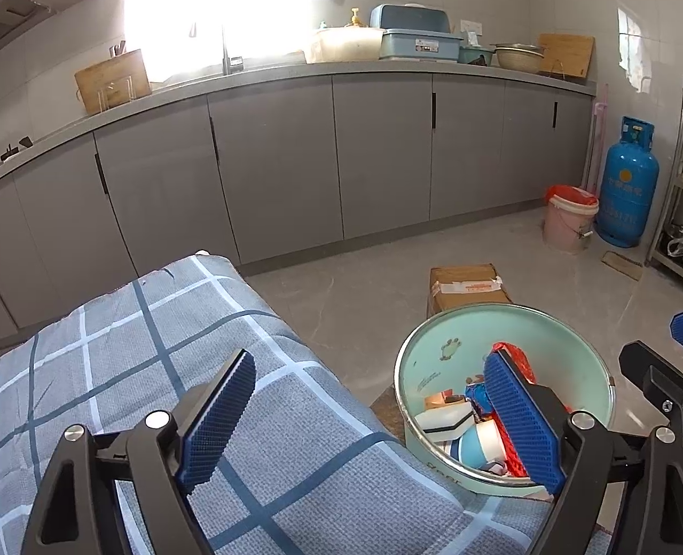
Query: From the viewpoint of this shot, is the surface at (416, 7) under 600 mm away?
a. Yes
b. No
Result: b.
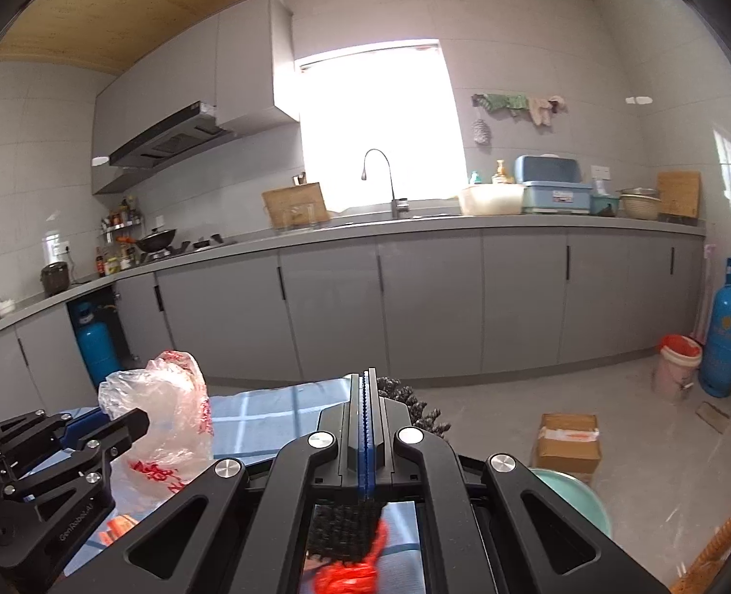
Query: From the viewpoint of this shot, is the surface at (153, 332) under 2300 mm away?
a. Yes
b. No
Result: a.
